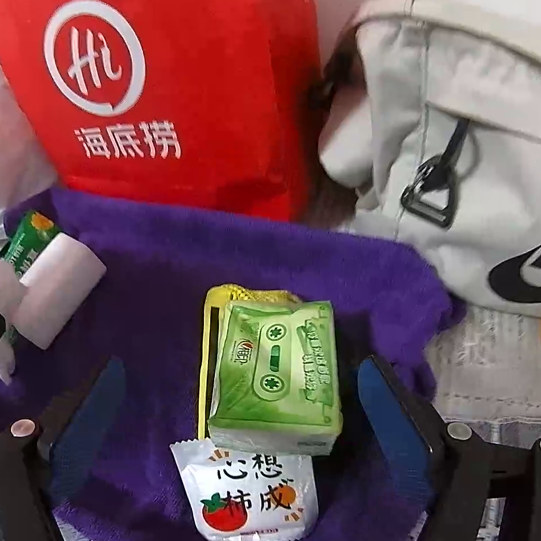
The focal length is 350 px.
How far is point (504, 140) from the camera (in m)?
0.132
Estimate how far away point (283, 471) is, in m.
0.142
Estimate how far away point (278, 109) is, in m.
0.182
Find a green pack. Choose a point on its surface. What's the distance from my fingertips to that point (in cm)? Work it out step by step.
Where the fingertips would meet: pixel (244, 360), depth: about 12.9 cm
Green pack: pixel (277, 373), depth: about 14.3 cm
Forward = object depth - fingertip depth = 14.3 - 12.9 = 1.4 cm
Right of the fingertips: about 1.4 cm
Down from the fingertips: about 1.0 cm
Distance = sqrt(forward^2 + right^2 + down^2) = sqrt(1.4^2 + 1.4^2 + 1.0^2) = 2.2 cm
